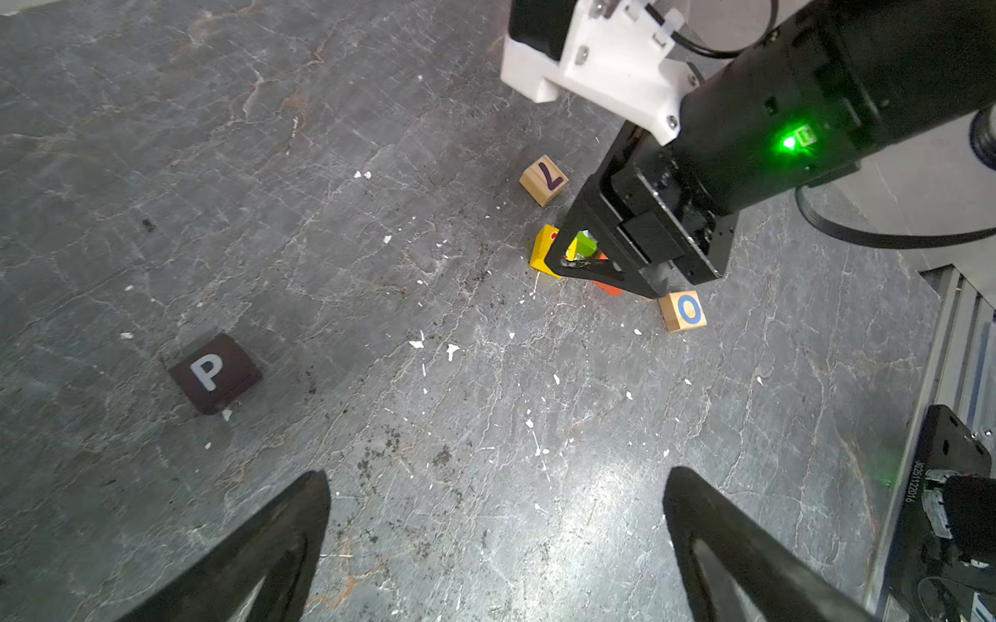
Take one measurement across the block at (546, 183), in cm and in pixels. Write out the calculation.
Physical span ~ 3.1 cm
Endpoints: (530, 166), (556, 194)
Span in pixels = sqrt((556 - 530)**2 + (194 - 166)**2) = 38 px
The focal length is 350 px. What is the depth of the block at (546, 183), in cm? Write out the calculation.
Distance from the camera = focal length * physical span / span in pixels = 350 * 3.1 / 38 = 28.6 cm
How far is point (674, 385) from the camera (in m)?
0.288
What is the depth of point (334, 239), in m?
0.244
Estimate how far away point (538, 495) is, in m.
0.232
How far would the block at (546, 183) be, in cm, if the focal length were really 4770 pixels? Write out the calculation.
Distance from the camera = focal length * physical span / span in pixels = 4770 * 3.1 / 38 = 389.1 cm
